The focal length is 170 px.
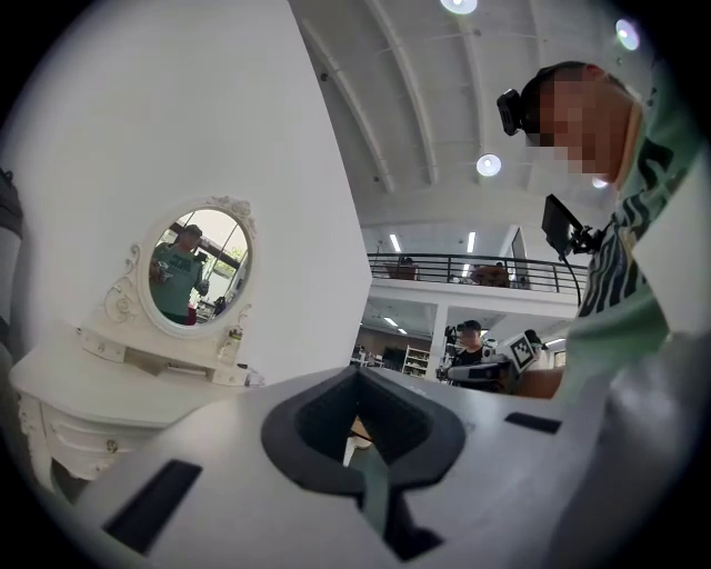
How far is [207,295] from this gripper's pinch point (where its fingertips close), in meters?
0.898

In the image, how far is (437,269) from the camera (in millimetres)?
3864

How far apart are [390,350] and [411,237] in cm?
451.0

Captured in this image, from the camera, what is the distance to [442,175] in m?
3.925

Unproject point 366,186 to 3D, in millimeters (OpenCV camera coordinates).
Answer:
(357, -3120, 4874)

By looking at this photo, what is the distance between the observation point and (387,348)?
6514 mm

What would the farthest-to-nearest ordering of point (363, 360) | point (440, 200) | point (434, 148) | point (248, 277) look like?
point (363, 360)
point (440, 200)
point (434, 148)
point (248, 277)

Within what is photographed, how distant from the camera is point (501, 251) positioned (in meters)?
4.655

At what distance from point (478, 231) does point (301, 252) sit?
5703 millimetres

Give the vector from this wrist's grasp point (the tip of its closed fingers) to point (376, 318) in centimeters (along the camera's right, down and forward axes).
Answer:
(74.3, 115.8, 571.6)

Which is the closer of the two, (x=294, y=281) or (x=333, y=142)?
(x=294, y=281)

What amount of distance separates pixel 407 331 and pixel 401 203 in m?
4.664

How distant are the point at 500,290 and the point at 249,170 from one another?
4.247m

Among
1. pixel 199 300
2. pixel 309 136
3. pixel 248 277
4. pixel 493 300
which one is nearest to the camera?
pixel 199 300

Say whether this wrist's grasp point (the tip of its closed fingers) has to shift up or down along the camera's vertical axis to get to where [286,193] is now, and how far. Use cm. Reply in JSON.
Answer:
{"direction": "up", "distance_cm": 62.4}

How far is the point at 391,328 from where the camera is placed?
6.356 m

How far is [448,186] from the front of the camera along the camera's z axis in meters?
4.076

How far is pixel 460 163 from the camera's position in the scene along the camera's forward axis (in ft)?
11.485

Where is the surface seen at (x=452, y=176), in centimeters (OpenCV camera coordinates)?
(274.5, -303.9, 383.4)

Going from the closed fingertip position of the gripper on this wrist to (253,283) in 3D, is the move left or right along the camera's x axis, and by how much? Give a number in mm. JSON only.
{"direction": "left", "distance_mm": 557}

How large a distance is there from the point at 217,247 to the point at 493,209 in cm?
606.4

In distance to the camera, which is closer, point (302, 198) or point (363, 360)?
point (302, 198)

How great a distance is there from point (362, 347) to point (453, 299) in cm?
443.5

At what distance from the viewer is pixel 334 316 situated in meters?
1.520

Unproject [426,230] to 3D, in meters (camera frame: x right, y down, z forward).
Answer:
(2.387, -1.802, 5.232)

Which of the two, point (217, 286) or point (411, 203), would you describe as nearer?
point (217, 286)

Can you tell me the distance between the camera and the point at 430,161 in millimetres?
3743
